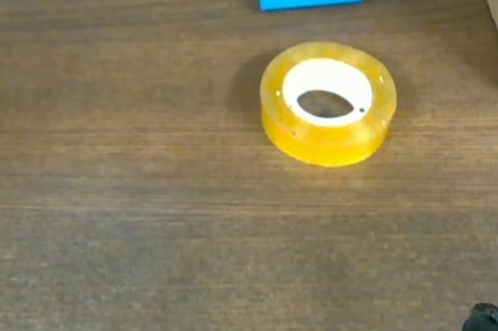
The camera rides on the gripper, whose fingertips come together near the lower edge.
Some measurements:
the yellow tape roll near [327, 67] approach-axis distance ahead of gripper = 0.138 m
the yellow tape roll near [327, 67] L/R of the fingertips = right
